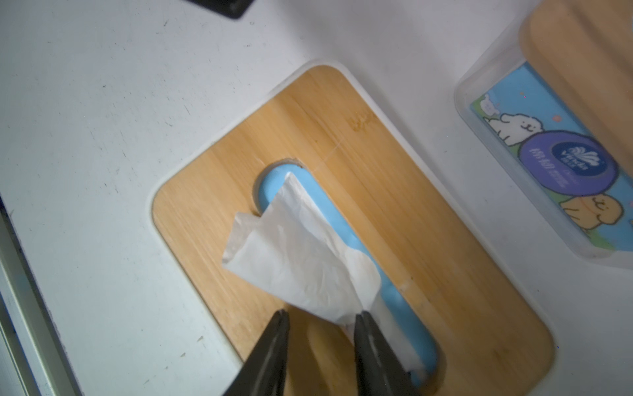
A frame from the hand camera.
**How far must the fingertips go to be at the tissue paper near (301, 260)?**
It measures 2.8cm.

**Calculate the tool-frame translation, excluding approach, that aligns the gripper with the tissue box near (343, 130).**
Shift 1.1cm right and 6.6cm up.

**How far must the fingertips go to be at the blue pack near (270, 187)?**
It measures 6.2cm.

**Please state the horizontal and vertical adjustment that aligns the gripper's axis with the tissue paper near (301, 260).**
Move the gripper 0.7cm left and 2.6cm up.

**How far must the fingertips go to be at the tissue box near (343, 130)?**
It measures 8.3cm.

